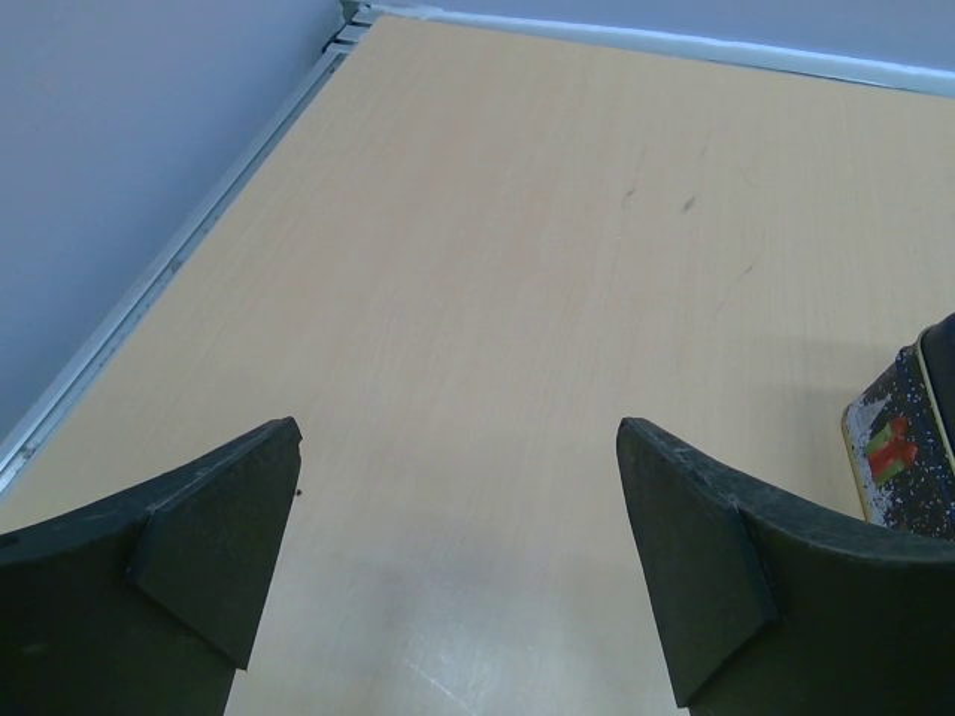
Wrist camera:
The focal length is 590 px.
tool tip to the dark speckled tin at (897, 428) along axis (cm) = 3.5
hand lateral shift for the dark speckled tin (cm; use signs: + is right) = +16.0
